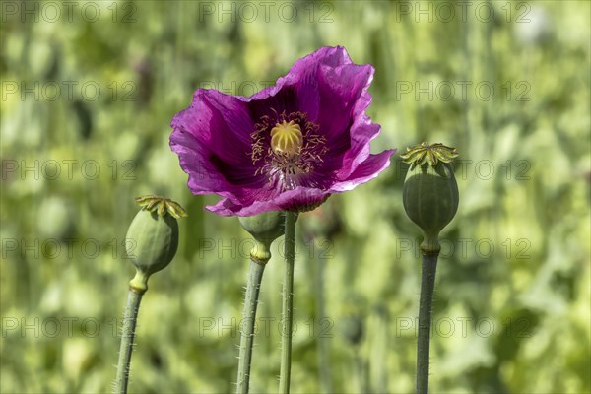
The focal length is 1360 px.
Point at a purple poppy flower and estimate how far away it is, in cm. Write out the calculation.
Location: (283, 139)
Endpoints: (182, 168), (363, 113)
Size in pixels = √((363 − 182)² + (168 − 113)²) = 189 px
Real size ≈ 8.6 cm
Distance from the camera = focal length × real size / size in pixels = 1360 × 8.6 / 189 = 61.9 cm
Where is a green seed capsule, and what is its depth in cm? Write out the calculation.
Location: (430, 190)
Endpoints: (427, 144), (431, 251)
Size in pixels = √((431 − 427)² + (251 − 144)²) = 107 px
Real size ≈ 4.6 cm
Distance from the camera = focal length × real size / size in pixels = 1360 × 4.6 / 107 = 58.5 cm
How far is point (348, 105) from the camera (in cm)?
61.4
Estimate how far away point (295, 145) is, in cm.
61.2
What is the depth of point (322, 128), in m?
0.63
